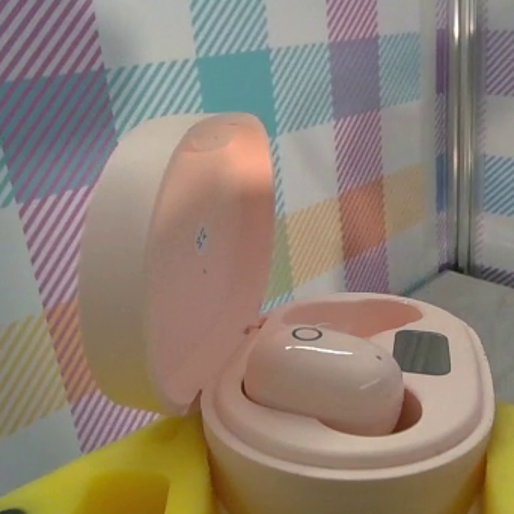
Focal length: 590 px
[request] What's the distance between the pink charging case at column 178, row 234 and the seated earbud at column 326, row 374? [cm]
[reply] 2.8 cm
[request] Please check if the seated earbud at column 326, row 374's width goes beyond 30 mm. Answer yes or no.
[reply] No.
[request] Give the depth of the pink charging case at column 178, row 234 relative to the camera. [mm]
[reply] The depth is 81 mm.
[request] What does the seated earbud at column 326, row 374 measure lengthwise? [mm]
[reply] Maybe 21 mm.
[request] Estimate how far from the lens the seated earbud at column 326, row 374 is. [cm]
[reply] Approximately 7.2 cm.
